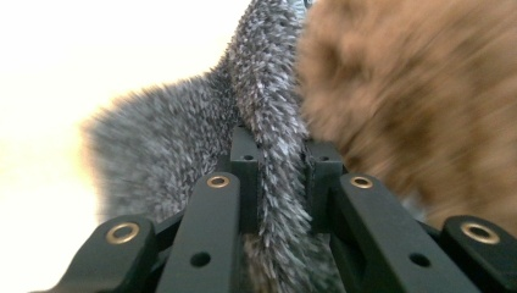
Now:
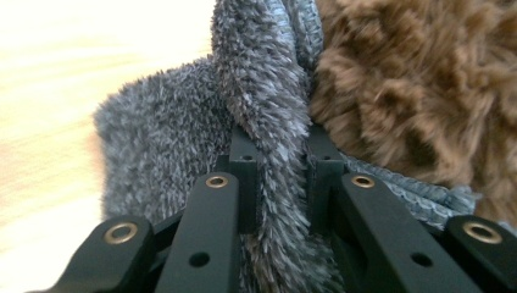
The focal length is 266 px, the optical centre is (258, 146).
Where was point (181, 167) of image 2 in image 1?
[176, 177]
